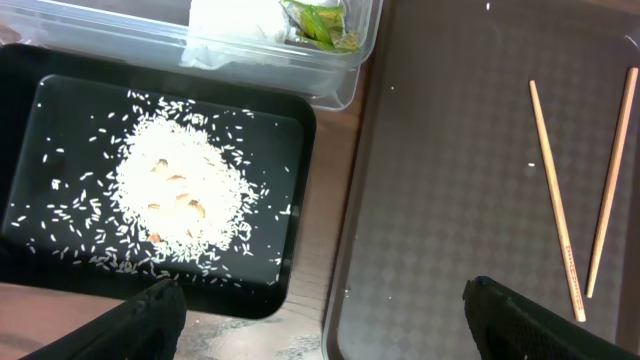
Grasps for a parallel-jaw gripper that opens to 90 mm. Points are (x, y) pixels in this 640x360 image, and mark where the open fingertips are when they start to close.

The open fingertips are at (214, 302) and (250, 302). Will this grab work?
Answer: No

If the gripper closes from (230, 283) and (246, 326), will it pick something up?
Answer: Yes

